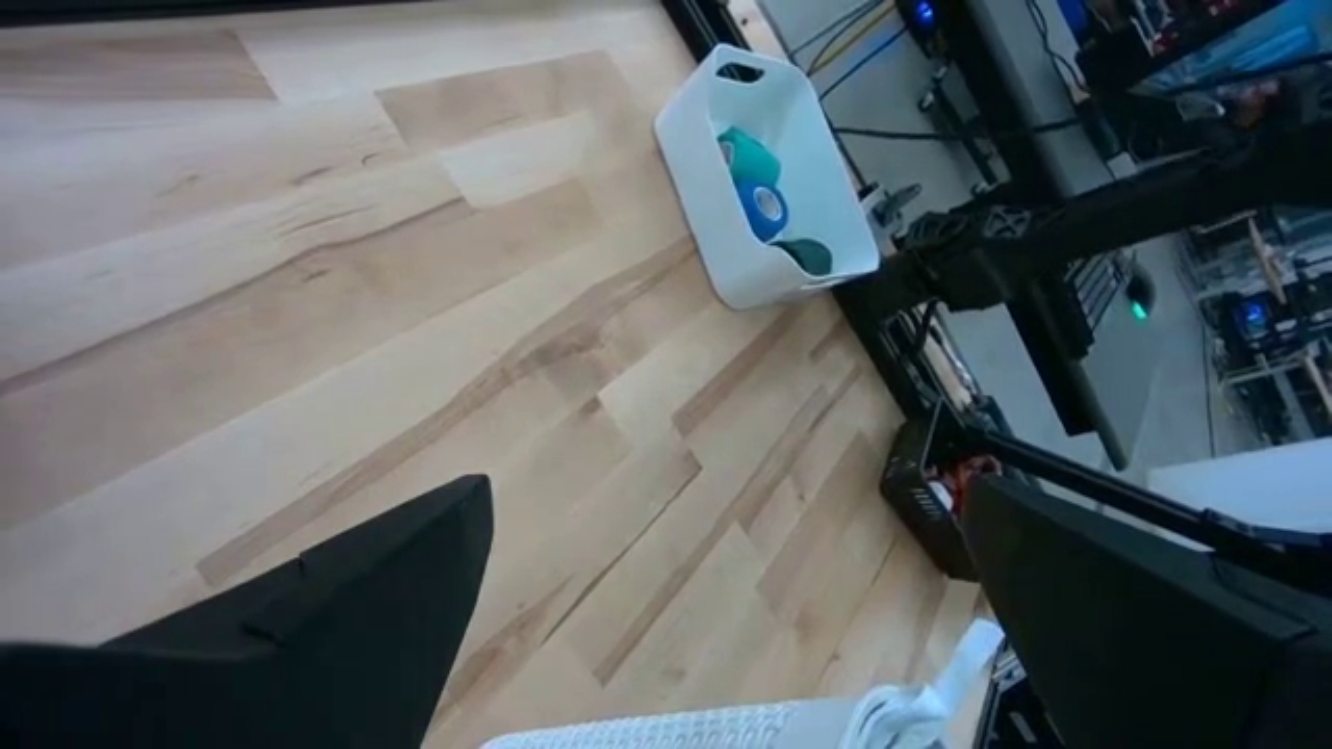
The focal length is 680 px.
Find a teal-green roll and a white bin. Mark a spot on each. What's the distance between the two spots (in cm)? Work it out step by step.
Teal-green roll: pixel (752, 163), depth ≈ 54.0 cm
White bin: pixel (771, 107), depth ≈ 60.0 cm
Gap across the image ≈ 7.4 cm
Depth gap = 60.0 - 54.0 = 6.0 cm
Total distance = √(gap across the image² + depth gap²) = √(7.4² + 6.0²) = 9.5 cm
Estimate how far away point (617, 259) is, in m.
0.469
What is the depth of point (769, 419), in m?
0.529
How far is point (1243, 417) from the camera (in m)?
4.830
